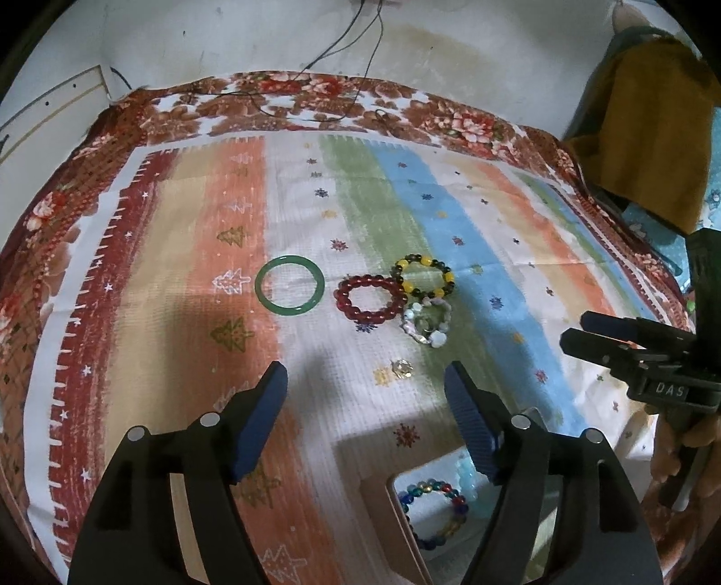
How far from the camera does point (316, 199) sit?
0.389m

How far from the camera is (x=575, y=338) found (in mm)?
143

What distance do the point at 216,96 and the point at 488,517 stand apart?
1.032 metres

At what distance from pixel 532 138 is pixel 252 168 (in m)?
1.149

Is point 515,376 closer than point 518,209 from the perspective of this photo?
Yes

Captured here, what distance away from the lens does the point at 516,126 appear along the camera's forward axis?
864 mm

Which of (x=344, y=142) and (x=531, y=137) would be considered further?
(x=531, y=137)

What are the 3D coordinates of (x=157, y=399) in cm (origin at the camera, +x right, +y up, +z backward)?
(-17.8, -8.7, -17.6)

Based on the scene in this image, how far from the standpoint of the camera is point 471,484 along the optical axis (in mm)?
194

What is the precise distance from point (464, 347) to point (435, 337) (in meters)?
0.038

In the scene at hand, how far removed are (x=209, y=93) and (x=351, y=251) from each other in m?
0.751

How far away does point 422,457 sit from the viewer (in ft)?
0.679

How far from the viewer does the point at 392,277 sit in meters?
0.326

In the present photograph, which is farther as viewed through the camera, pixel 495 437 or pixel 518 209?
pixel 518 209

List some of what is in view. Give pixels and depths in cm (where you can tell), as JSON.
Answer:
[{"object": "yellow-and-dark beaded bracelet", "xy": [423, 281]}, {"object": "dark red beaded bracelet", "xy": [369, 298]}, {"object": "green jade-coloured bangle", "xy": [289, 285]}, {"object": "multicoloured glass-bead bracelet", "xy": [435, 513]}, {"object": "small gold-toned trinket", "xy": [401, 367], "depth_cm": 25.6}]

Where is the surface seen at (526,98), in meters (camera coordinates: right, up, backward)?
(0.744, 0.923, -0.867)

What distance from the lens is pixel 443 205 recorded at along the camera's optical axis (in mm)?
464

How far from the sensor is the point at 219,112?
523 millimetres
